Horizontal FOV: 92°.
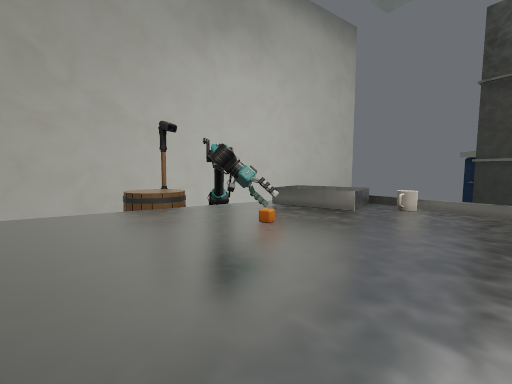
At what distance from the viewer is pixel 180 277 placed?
0.442 meters

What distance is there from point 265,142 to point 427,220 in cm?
335.3

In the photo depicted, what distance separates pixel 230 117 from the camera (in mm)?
3754

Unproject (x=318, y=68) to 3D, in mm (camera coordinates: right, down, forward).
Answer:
(1212, -2395, 4745)

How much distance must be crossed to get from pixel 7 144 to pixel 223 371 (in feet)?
10.861

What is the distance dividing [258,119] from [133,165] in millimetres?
2051

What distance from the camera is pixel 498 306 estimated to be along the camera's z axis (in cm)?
35.1

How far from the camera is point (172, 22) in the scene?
3189 mm

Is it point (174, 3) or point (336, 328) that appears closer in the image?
point (336, 328)

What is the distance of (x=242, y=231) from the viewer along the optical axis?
2.585ft

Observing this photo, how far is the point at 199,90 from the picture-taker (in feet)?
11.327

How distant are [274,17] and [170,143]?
2808 millimetres

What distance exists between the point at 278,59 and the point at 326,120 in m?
1.542

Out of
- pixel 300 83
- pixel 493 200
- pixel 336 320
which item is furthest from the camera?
pixel 300 83

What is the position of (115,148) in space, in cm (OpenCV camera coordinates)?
(-168.0, -52.0, 292.5)

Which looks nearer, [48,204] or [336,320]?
[336,320]

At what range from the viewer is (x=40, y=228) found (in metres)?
0.816

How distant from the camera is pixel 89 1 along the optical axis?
269.1cm

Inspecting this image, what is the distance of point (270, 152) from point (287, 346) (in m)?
4.059

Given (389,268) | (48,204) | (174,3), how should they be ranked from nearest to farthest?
(389,268), (48,204), (174,3)

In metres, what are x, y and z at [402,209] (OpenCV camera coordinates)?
(0.734, 0.088, 1.226)

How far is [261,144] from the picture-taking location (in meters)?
4.113

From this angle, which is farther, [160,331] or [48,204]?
[48,204]
